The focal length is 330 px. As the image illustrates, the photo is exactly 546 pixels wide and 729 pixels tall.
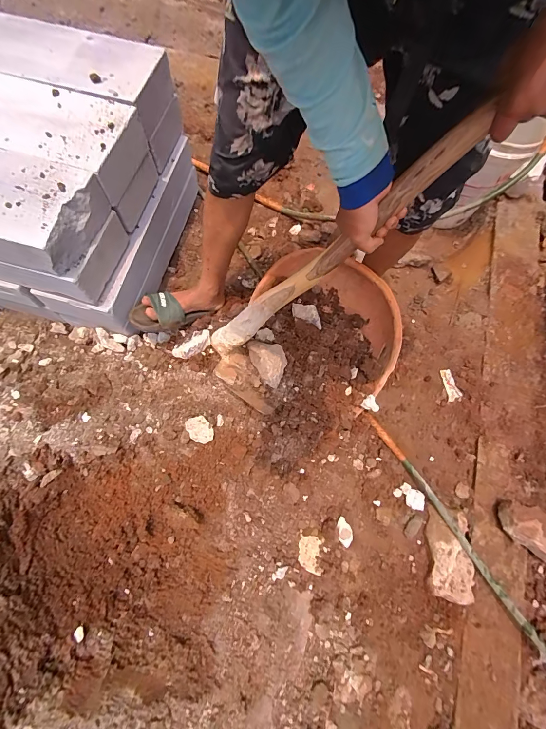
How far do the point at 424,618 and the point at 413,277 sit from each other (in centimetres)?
102.9

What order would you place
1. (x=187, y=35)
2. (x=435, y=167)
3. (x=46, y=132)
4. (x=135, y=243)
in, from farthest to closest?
(x=187, y=35) > (x=135, y=243) > (x=46, y=132) > (x=435, y=167)

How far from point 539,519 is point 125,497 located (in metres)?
1.05

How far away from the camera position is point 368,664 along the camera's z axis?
2.654ft

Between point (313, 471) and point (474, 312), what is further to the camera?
point (474, 312)

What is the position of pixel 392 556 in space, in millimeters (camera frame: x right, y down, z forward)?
(320, 514, 908)

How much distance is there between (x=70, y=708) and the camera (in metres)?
0.53

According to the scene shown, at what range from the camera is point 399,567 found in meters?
0.90

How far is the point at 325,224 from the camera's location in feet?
3.94

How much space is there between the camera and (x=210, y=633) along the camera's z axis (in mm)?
674

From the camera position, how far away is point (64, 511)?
0.78 m

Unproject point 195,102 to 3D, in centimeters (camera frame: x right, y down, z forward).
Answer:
(-34.5, -116.7, 145.8)

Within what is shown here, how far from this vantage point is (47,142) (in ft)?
2.21

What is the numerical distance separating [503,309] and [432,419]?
49.3 cm

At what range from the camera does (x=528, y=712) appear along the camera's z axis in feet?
2.72

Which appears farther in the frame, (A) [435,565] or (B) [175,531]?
(A) [435,565]

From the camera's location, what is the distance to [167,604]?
706 mm

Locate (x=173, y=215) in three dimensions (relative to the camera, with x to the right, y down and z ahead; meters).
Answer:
(-0.306, -0.461, 1.017)

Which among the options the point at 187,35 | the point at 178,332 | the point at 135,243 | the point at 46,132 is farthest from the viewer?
the point at 187,35

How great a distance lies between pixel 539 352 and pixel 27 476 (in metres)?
1.53

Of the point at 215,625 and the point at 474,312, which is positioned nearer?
the point at 215,625

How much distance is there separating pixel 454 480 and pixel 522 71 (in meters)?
0.96

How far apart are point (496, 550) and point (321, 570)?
49.8cm
